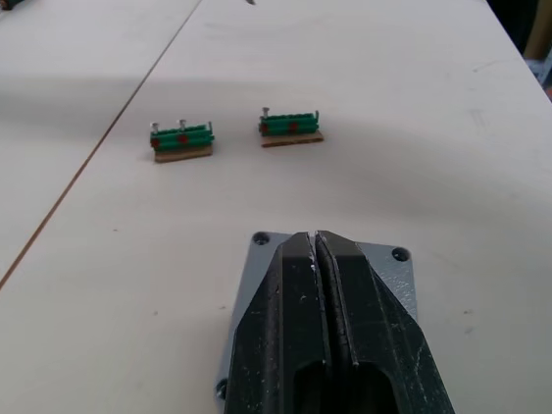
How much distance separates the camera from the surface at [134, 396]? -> Somewhere near 0.176m.
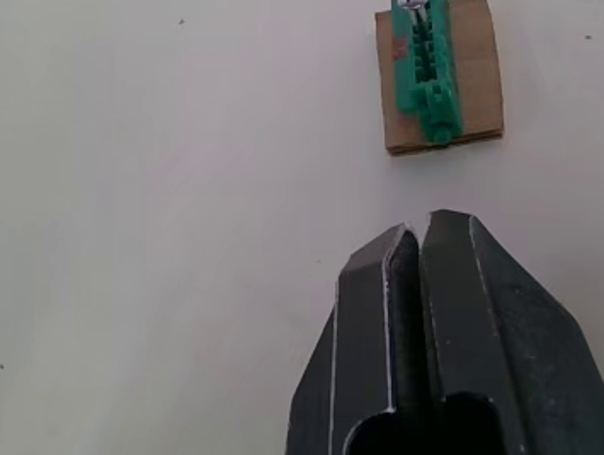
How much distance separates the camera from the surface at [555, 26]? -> Somewhere near 0.134m.
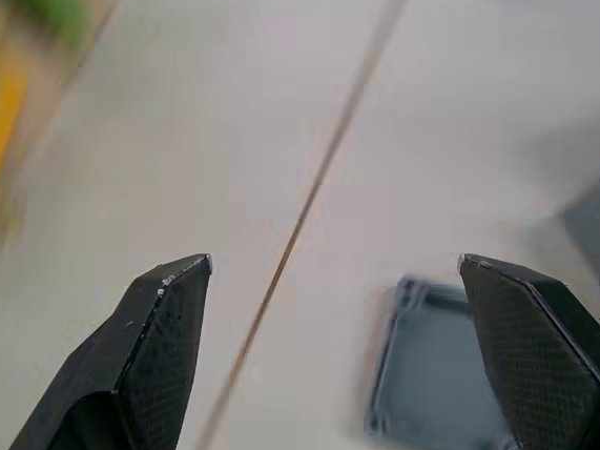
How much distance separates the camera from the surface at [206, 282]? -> Somewhere near 0.101m.
